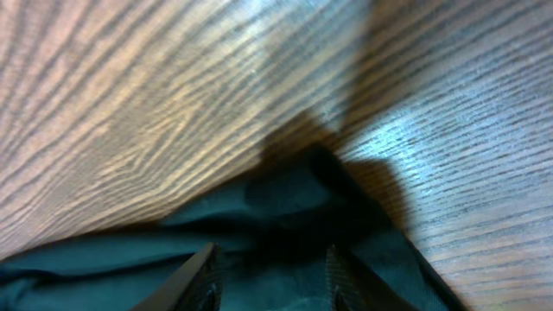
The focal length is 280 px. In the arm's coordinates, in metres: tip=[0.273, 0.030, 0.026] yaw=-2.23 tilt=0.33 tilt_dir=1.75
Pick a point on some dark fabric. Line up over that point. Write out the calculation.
Dark fabric: pixel (289, 211)
Going straight down, the gripper lands at: (289, 198)
Error right in the picture: about 0.000 m
Error up in the picture: about -0.009 m
Picture right, in the arm's axes = (cos(yaw), sin(yaw)) = (cos(-2.23), sin(-2.23)) = (-0.612, -0.790)
Picture up, in the arm's axes = (-sin(yaw), cos(yaw)) = (0.790, -0.612)
Move = error right * picture right + error up * picture up = 0.000 * (-0.612, -0.790) + (-0.009) * (0.790, -0.612) = (-0.007, 0.006) m
New position = tip + move = (0.273, 0.030) + (-0.007, 0.006) = (0.266, 0.036) m
Distance to move = sqrt((-0.007)^2 + 0.006^2) = 0.009 m
Already lined up (within 0.02 m)? 0.009 < 0.02, so yes
